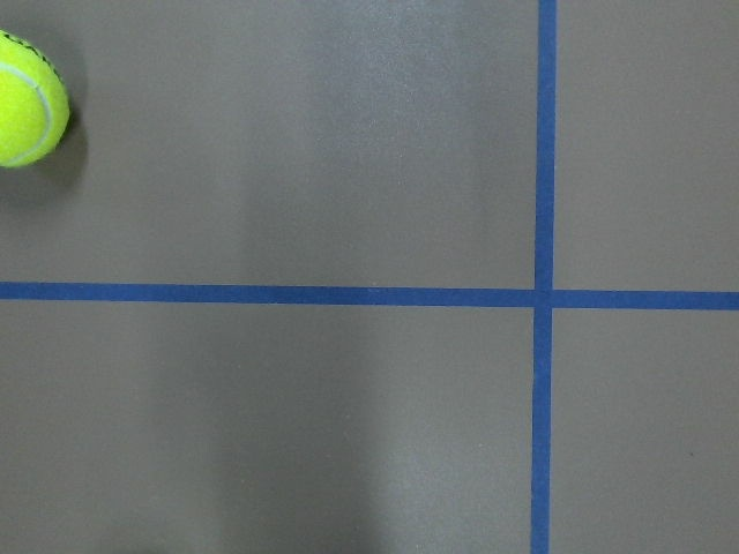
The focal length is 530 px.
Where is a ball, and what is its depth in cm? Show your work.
Pixel: (35, 103)
Opposite edges: (34, 47), (34, 161)
Apparent size = 161 − 47 = 114 px
Physical size ≈ 5.6 cm
Depth = focal length × physical size ÷ apparent size = 530 × 5.6 ÷ 114 = 26.0 cm
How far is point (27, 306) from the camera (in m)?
0.307
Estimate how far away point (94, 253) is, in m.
0.306
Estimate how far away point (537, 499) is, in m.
0.296
